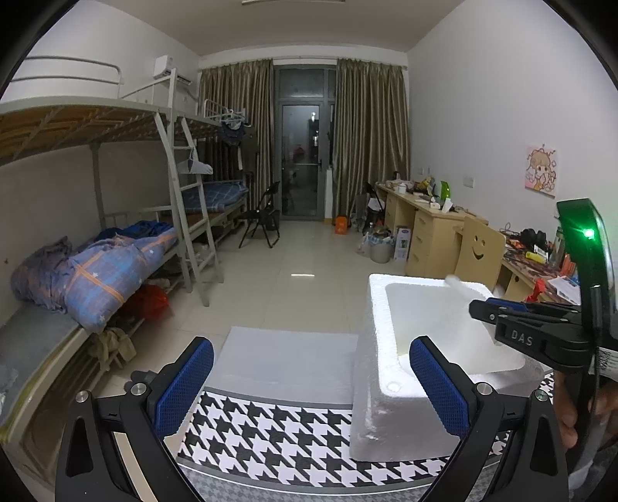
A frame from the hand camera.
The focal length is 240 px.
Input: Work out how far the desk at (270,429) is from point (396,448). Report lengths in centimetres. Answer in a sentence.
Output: The estimated distance from point (396,448) to the desk at (270,429) is 15.6 centimetres.
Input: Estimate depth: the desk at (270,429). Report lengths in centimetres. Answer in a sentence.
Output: The desk at (270,429) appears at a camera distance of 25.0 centimetres.
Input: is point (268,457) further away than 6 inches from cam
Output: Yep
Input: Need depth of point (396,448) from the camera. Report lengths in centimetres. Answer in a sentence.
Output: Point (396,448) has a depth from the camera of 17.7 centimetres.
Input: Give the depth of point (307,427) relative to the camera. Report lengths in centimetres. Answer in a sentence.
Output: From where the picture was taken, point (307,427) is about 25.5 centimetres away.
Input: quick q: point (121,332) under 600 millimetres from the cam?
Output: Nope
